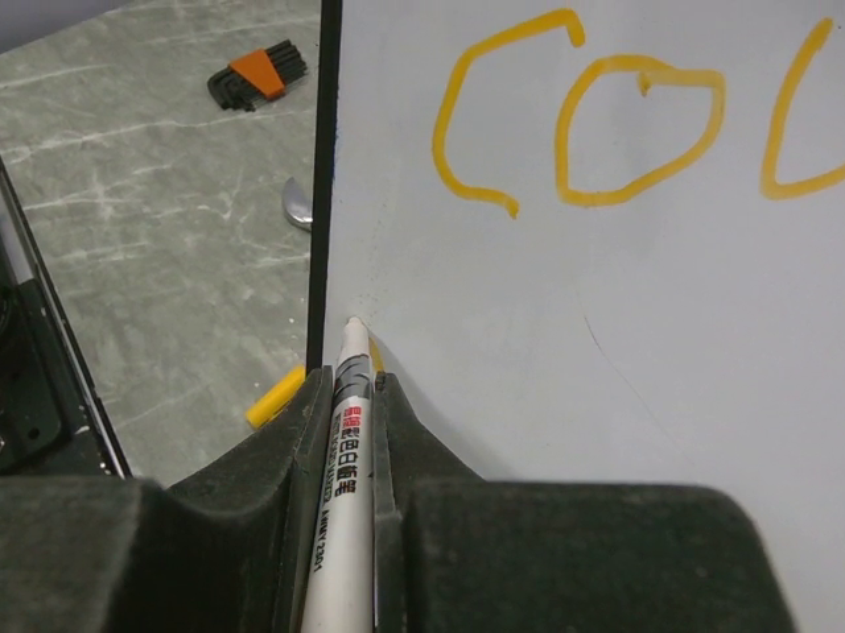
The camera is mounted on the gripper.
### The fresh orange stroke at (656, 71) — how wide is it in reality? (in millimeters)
40 millimeters

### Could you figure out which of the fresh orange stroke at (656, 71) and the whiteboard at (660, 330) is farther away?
the whiteboard

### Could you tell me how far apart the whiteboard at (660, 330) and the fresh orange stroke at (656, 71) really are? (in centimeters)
7.1 centimeters

